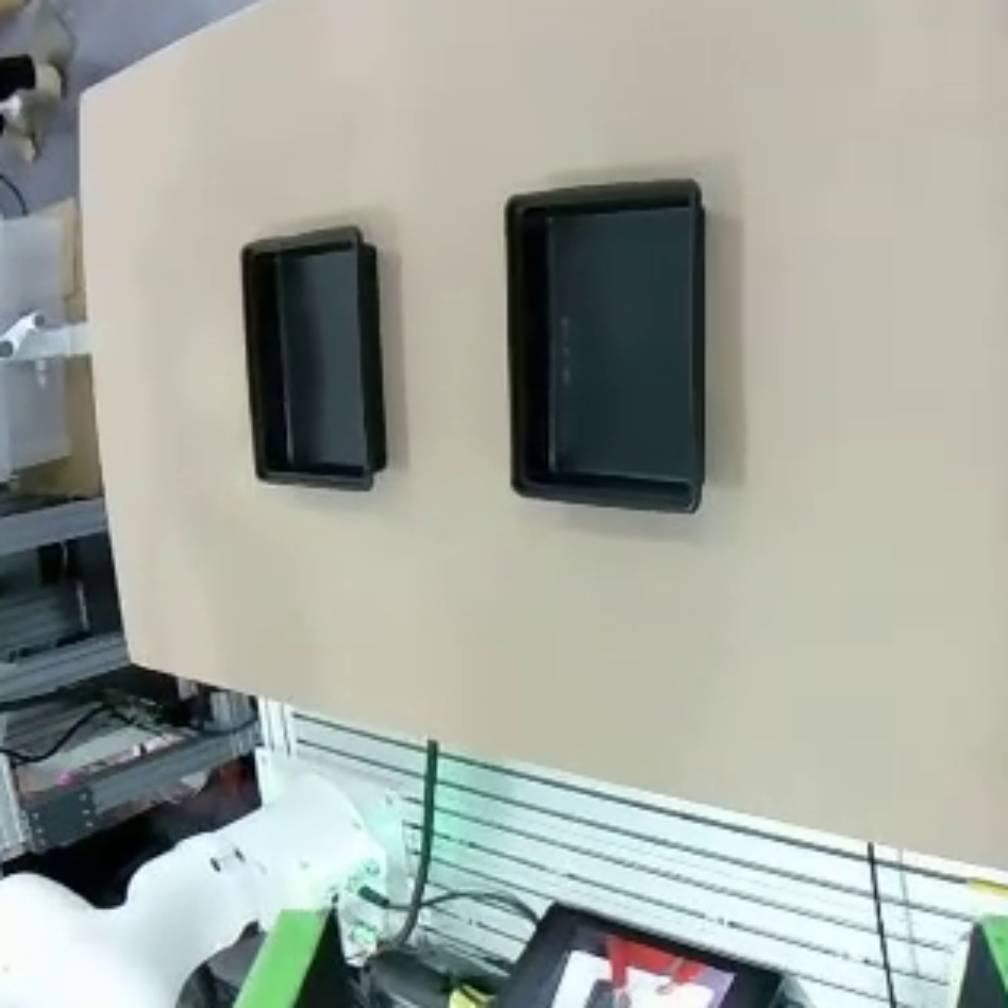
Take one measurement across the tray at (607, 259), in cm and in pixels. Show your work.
Actual span ≈ 19.2 cm
Edges: (606, 186), (606, 505)
Apparent span = 505 - 186 = 319 px
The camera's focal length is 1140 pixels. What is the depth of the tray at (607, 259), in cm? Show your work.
Depth = focal length · actual span / apparent span = 1140 · 19.2 / 319 = 68.6 cm
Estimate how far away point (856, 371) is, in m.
0.60
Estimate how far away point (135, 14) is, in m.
2.24
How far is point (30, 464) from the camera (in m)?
2.00
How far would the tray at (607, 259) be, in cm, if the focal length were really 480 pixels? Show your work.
Depth = focal length · actual span / apparent span = 480 · 19.2 / 319 = 28.9 cm
